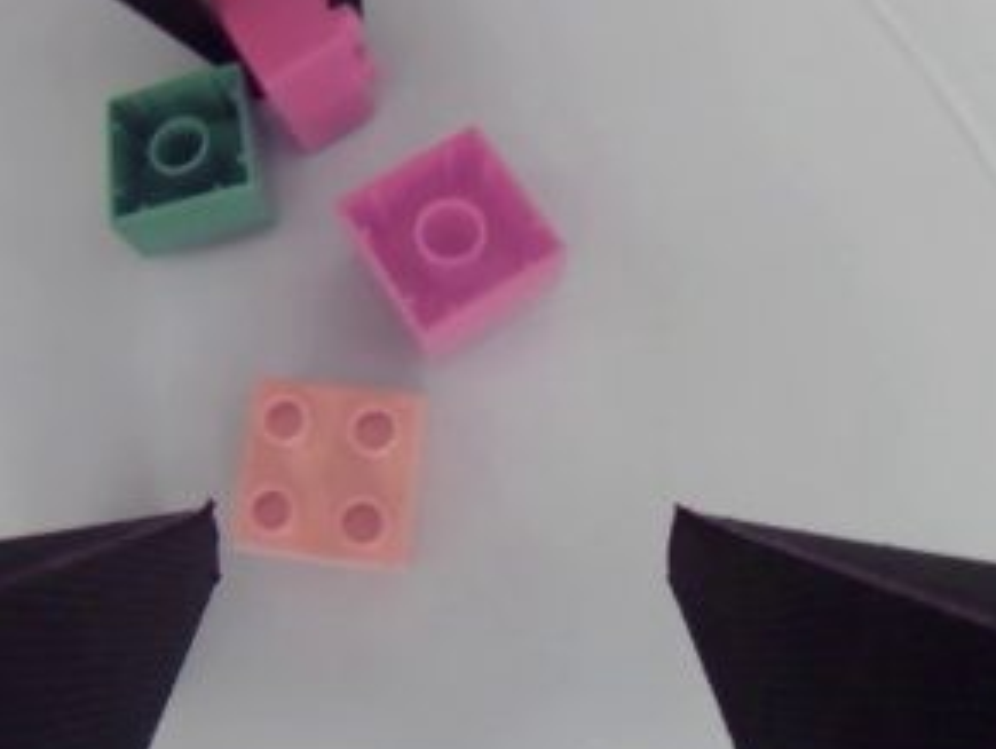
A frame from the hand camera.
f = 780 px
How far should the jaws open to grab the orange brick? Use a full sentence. The orange brick is approximately 0.032 metres in width.
